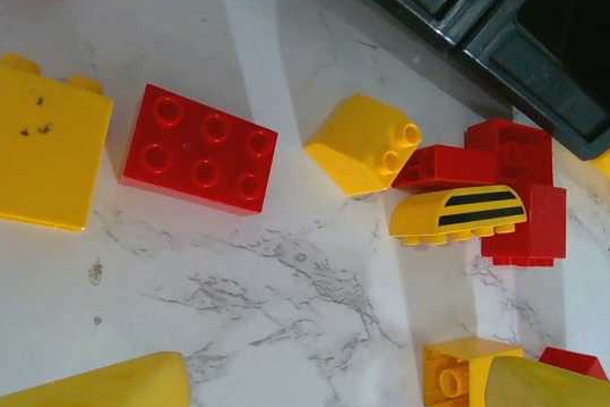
The scene depth at the yellow lego near (457, 379) is 0.21 meters.
The real width of the red lego near (199, 149) is roughly 0.03 meters.
The depth of the red lego near (199, 149) is 0.15 meters.
A ruler laid along the red lego near (199, 149) would read about 0.05 meters.
